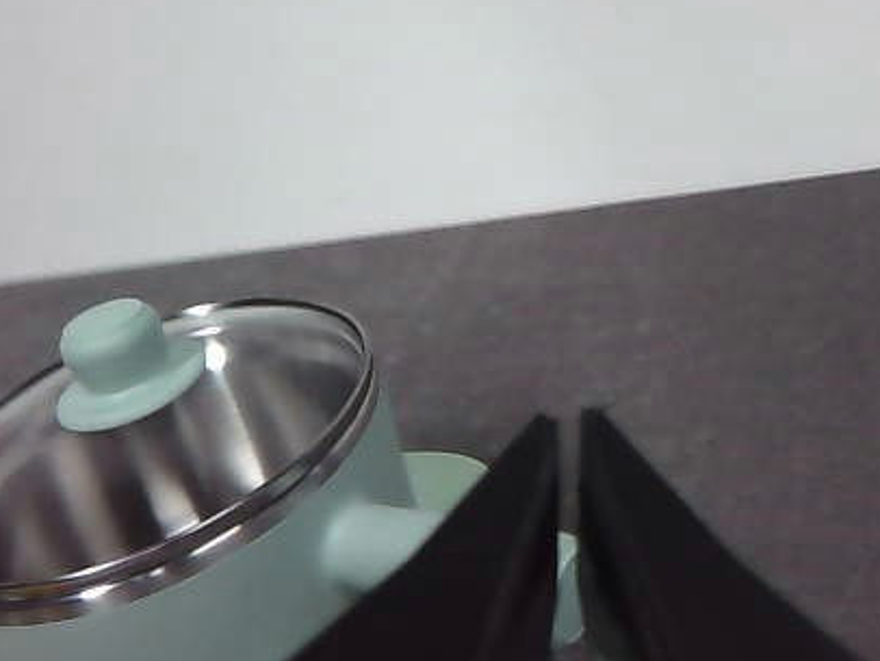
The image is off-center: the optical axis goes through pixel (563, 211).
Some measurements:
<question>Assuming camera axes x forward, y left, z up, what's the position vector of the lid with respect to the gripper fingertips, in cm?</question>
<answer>[22.3, 14.6, -5.5]</answer>
